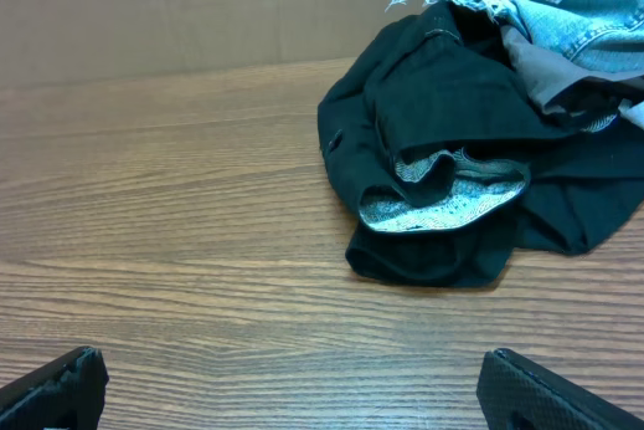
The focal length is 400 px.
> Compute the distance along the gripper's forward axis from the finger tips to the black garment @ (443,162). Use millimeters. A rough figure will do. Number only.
185
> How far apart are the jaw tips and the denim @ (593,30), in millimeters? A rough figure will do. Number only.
349
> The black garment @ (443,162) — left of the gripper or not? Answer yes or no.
no
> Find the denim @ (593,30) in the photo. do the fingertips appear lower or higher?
lower
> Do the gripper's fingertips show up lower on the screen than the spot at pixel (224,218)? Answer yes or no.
yes
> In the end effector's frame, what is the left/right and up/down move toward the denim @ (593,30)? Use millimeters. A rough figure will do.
right: 222; up: 77
